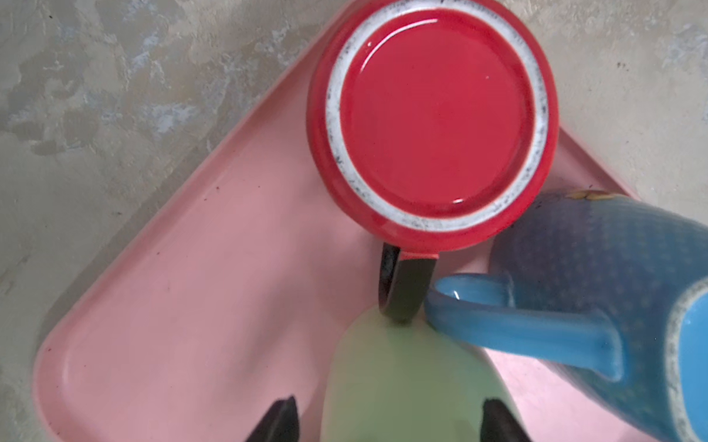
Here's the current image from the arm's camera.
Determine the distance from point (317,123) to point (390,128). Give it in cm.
2.3 cm
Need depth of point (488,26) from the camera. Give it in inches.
4.4 in
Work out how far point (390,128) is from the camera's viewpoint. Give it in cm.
12.0 cm
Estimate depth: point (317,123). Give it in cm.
12.0 cm
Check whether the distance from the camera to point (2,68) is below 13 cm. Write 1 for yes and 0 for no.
0
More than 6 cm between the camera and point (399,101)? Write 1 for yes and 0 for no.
1
